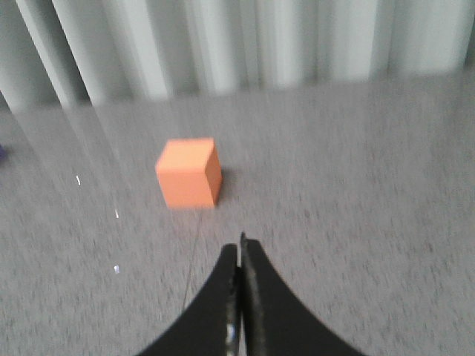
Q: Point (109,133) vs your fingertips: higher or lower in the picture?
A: Higher.
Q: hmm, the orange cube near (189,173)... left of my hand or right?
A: Left.
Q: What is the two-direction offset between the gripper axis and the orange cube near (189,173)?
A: 5.7 centimeters to the left, 7.9 centimeters down.
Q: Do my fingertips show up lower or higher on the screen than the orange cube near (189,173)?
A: Lower.
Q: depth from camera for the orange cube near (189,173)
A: About 41.5 centimeters.
